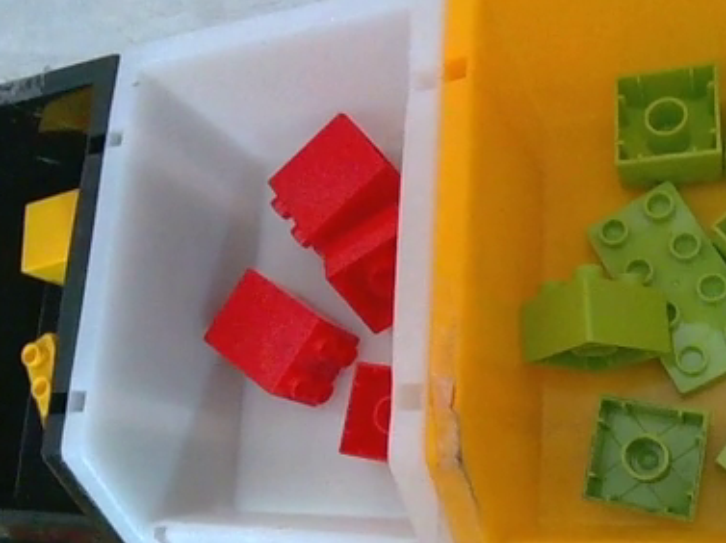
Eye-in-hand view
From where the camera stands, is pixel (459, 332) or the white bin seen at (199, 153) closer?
pixel (459, 332)
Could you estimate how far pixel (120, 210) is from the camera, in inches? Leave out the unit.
10.1
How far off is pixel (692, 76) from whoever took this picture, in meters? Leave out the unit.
0.235
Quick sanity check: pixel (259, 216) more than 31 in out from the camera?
nope
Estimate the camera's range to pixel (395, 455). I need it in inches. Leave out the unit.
7.3
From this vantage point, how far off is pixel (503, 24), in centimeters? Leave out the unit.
22.3
